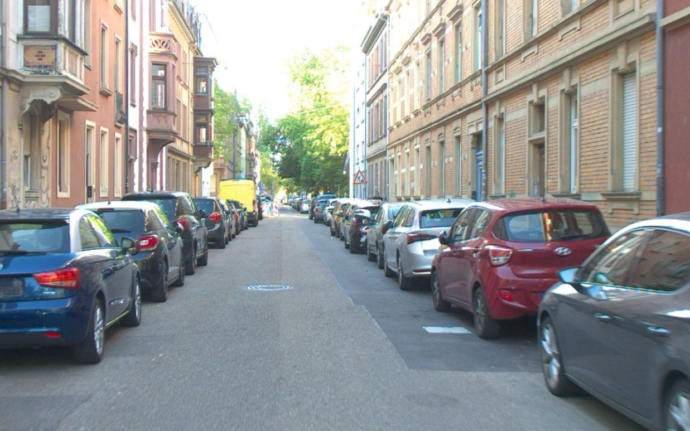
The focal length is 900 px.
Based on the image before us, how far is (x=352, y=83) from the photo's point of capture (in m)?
76.9

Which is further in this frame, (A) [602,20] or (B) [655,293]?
(A) [602,20]

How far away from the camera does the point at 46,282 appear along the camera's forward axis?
7903 mm

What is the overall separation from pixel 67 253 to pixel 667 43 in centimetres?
1012

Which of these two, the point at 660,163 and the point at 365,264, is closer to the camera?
the point at 660,163

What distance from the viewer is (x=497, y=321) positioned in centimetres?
997

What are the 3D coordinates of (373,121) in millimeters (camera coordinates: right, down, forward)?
(1877, -5991, 60019)

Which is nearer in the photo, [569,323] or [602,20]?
[569,323]

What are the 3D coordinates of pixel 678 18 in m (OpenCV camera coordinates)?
(4.95, -2.80, 13.55)

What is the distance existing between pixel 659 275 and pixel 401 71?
40.0 m

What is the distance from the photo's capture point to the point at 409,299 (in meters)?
13.6

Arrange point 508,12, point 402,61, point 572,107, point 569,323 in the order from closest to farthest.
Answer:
point 569,323
point 572,107
point 508,12
point 402,61

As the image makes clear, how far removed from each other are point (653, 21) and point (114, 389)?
35.6 ft

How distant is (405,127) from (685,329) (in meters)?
39.0

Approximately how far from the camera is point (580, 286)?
269 inches

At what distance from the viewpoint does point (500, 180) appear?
83.3 ft

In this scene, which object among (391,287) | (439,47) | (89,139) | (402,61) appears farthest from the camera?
(402,61)

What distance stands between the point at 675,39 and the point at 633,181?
2.87 meters

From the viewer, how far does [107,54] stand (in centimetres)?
3086

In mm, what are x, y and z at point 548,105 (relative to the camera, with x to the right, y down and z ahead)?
(4580, -2361, 20423)

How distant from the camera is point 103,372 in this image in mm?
7822

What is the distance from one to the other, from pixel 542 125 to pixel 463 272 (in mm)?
11494

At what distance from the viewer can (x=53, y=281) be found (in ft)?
25.9
